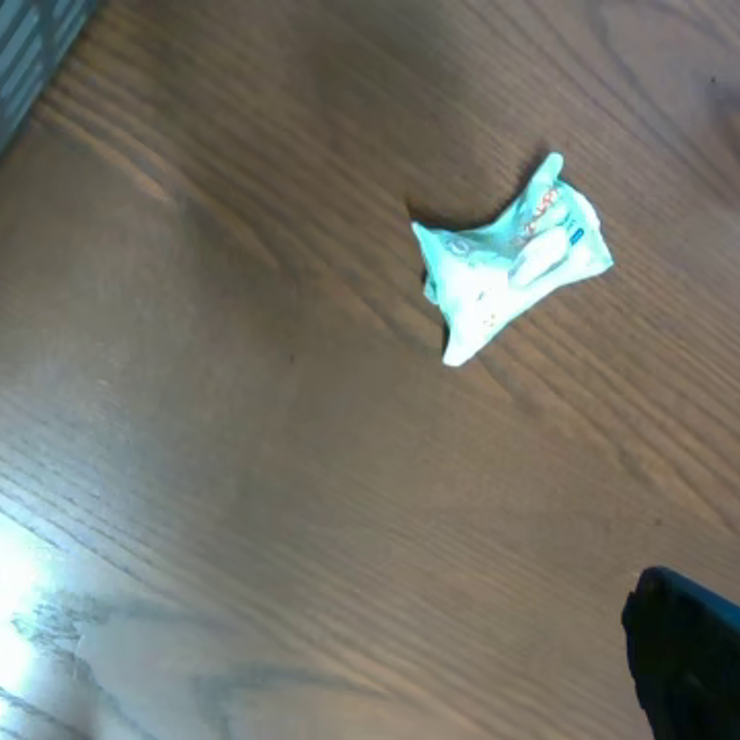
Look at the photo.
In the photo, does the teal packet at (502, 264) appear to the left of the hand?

No.

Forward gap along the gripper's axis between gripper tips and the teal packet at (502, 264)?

Approx. 28.0 centimetres.

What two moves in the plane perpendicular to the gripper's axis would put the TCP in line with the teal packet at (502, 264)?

11.1 centimetres to the right, then 3.4 centimetres down.

